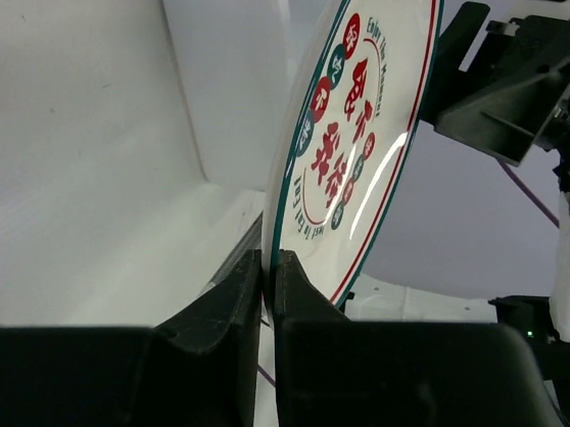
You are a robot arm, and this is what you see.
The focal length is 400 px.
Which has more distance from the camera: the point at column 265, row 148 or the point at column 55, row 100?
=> The point at column 265, row 148.
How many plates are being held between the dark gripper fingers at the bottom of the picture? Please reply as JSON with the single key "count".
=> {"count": 1}
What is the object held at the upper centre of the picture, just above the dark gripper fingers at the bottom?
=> It is a white plate with a coloured rim and printed decoration.
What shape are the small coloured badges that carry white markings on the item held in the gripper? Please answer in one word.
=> Circles
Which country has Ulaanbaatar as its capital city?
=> Mongolia
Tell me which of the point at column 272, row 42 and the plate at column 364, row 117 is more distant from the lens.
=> The point at column 272, row 42.
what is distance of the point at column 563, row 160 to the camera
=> 36.0 cm.
